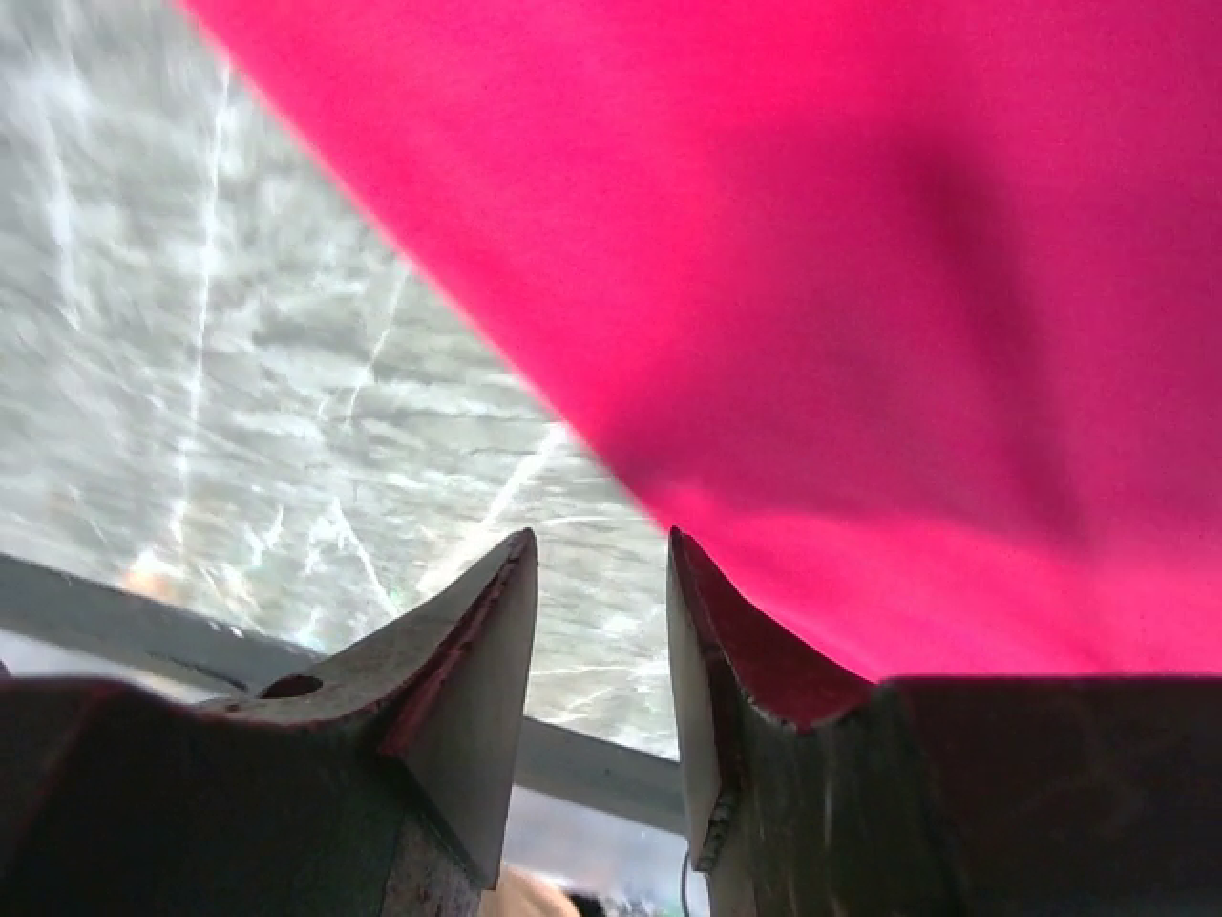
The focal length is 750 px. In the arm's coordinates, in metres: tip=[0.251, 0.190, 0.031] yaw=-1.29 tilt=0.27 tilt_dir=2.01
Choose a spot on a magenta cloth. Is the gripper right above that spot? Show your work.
Magenta cloth: at (860, 272)
Spot straight below the gripper: (624, 474)
Error right in the image ≈ 0.035 m
Error up in the image ≈ 0.064 m
Image right, in the arm's axes = (cos(yaw), sin(yaw)) = (cos(-1.29), sin(-1.29)) = (0.277, -0.961)
Image up, in the arm's axes = (-sin(yaw), cos(yaw)) = (0.961, 0.277)
Move = error right × image right + error up × image up = 0.035 × (0.277, -0.961) + 0.064 × (0.961, 0.277) = (0.071, -0.016) m
Target = tip + move = (0.251, 0.190) + (0.071, -0.016) = (0.322, 0.174) m
Length of the move = √(0.071² + (-0.016)²) = 0.073 m
Lined up (within 0.02 m)? 0.073 ≥ 0.02, so no
